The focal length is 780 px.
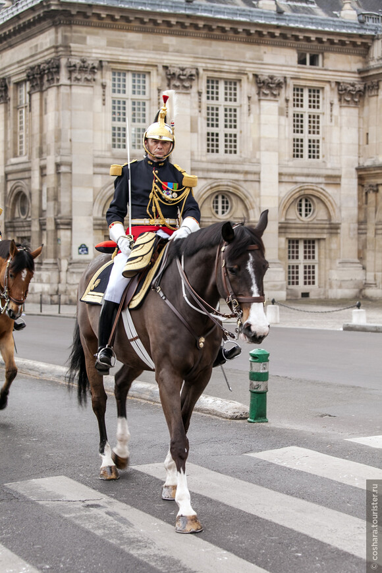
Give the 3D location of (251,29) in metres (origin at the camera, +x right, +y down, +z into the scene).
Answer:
(3.08, -13.12, 40.12)

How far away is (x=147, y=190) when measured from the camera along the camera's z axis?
7297 millimetres

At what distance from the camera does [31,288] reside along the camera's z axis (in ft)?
131

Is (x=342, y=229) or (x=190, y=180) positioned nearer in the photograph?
(x=190, y=180)

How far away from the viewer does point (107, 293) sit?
22.7 feet

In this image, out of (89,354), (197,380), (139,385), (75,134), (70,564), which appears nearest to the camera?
(70,564)

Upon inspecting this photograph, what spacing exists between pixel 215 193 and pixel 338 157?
7404 mm

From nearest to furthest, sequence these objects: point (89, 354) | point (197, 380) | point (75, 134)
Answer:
point (197, 380) < point (89, 354) < point (75, 134)

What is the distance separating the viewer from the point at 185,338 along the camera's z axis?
6.12 m

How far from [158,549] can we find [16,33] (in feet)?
130

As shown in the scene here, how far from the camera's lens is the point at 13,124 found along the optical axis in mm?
42875

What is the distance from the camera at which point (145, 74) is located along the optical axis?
130 ft

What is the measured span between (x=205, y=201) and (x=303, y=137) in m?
6.69

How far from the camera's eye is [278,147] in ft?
136

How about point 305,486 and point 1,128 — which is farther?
point 1,128

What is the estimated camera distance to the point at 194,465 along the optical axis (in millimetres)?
7367

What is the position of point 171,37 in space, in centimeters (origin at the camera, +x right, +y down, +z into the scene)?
(-97, -1251, 3934)

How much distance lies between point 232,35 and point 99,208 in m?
11.2

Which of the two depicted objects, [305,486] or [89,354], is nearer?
[305,486]

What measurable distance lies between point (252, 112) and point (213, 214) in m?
5.71

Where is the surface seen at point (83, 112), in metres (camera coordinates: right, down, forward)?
(-5.24, -8.48, 38.19)

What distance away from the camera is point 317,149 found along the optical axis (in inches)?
1678

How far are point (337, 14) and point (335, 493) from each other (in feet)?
137
